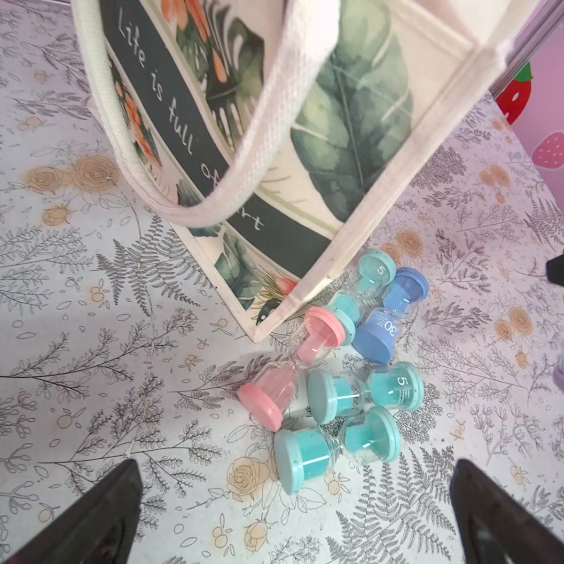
Left/right offset of the bag handle at x=309, y=38 with respect to the end effector?
0.003 m right
What advance is still needed to bring the fingertips level with the canvas bag at x=278, y=112?
(A) 0.078 m
(B) 0.159 m
(C) 0.038 m
A
Lining up with the canvas bag at x=278, y=112 — what's the left/right and up/down move for the gripper?
(A) 0.009 m left, 0.091 m down
(B) 0.009 m left, 0.091 m up
B
How far does the hand need to go straight ahead to be even with the bag handle at x=309, y=38?
(A) 0.066 m
(B) 0.108 m
(C) 0.040 m
A
What's the vertical misalignment between the gripper heading and the bag handle at x=309, y=38, seen in the wrist cam?
(A) 0.111 m up
(B) 0.111 m down
A
